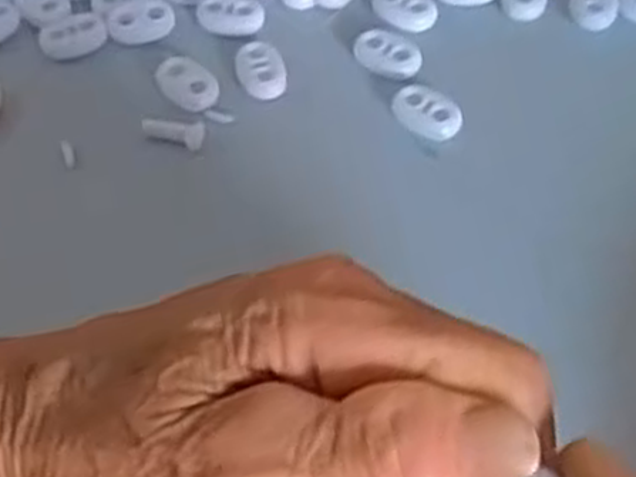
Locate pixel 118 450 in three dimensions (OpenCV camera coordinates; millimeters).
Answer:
(-38, 40, 217)

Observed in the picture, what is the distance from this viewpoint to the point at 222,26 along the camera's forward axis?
366 mm

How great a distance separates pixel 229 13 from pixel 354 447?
20.0 cm

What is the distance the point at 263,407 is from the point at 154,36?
186 millimetres

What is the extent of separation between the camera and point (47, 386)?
229 millimetres

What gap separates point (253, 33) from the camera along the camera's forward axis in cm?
36.3

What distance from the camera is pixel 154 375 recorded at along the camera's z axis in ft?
0.72

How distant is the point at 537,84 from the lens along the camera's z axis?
1.155ft

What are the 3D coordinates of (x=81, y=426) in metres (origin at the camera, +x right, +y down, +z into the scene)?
(-0.047, 0.037, 0.223)

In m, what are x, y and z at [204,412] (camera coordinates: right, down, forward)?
(-0.022, 0.032, 0.213)

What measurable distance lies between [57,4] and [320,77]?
0.301 feet

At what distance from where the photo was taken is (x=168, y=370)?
0.22 m

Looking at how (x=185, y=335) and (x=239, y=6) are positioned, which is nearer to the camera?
(x=185, y=335)

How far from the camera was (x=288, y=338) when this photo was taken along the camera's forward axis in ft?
0.71

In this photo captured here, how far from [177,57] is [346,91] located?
55 mm

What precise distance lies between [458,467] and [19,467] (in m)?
0.09

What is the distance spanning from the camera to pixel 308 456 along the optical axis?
0.679ft

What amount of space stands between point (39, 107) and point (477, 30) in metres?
0.14

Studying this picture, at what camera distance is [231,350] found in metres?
0.22
